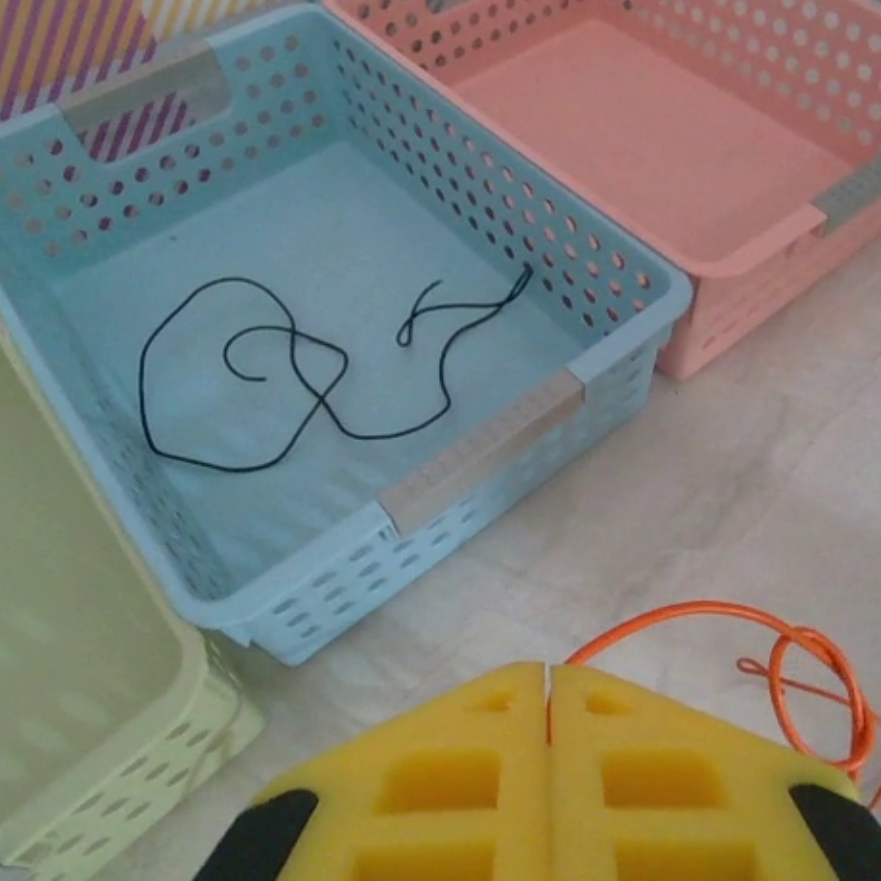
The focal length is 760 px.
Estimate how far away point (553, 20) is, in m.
0.51
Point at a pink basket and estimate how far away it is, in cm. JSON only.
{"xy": [743, 112], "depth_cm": 46.8}
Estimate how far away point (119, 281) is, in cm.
40.5
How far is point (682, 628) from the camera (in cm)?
29.5
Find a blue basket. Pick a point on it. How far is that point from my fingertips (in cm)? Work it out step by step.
Where the fingertips would meet: at (550, 708), depth: about 9.3 cm
Blue basket: at (334, 185), depth: about 44.1 cm
Forward = object depth - fingertip depth = 44.1 - 9.3 = 34.8 cm
Right of the fingertips: about -12.3 cm
Down from the fingertips: about -17.5 cm
Total distance = sqrt(forward^2 + right^2 + down^2) = sqrt(34.8^2 + (-12.3)^2 + (-17.5)^2) = 40.8 cm
